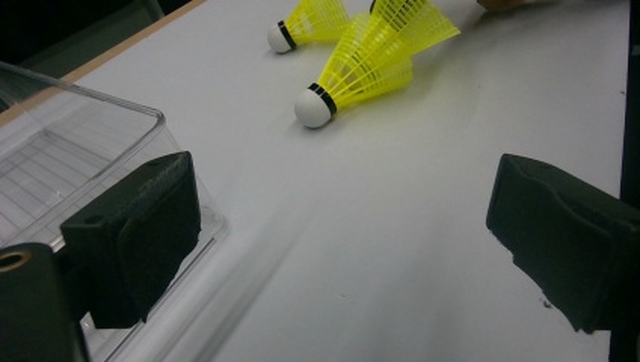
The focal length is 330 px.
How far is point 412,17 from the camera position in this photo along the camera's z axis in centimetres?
22.6

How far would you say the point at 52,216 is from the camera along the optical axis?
0.314 feet

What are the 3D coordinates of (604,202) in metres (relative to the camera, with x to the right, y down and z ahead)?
(0.057, 0.005, 0.064)

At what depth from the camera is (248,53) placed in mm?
342

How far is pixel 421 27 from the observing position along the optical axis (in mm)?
228

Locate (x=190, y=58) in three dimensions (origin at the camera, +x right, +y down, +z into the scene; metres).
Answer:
(-0.141, -0.136, 0.361)

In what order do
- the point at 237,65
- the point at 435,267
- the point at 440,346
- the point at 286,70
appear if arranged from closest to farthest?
the point at 440,346
the point at 435,267
the point at 286,70
the point at 237,65

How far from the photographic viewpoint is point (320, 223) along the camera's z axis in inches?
7.09

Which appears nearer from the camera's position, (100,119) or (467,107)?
(100,119)

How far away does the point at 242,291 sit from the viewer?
0.527ft

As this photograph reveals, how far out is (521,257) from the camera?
0.264 ft

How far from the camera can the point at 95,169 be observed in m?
0.25

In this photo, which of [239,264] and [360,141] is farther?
[360,141]

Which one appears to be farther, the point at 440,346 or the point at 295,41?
the point at 295,41

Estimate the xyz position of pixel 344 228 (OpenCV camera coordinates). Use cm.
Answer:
(1.4, 2.6, 17.5)

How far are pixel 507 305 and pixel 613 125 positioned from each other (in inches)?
5.43

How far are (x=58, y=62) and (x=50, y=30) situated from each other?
128 millimetres

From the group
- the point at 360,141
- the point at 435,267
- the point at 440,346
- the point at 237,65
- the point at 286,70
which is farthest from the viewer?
the point at 237,65

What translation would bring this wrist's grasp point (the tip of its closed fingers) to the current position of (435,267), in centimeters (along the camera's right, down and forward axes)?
(4.4, 3.4, 3.9)

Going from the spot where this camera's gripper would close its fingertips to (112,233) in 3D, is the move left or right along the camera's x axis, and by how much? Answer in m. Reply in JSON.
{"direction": "left", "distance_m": 0.050}

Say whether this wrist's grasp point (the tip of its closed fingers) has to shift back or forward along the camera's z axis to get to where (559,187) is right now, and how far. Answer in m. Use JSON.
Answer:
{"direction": "back", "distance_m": 0.042}

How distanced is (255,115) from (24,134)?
23.5cm

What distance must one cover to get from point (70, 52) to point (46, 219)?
182.3 centimetres

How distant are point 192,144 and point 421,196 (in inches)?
6.86

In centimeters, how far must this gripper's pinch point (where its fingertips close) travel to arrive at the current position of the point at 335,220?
6.9

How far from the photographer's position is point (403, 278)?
0.15 m
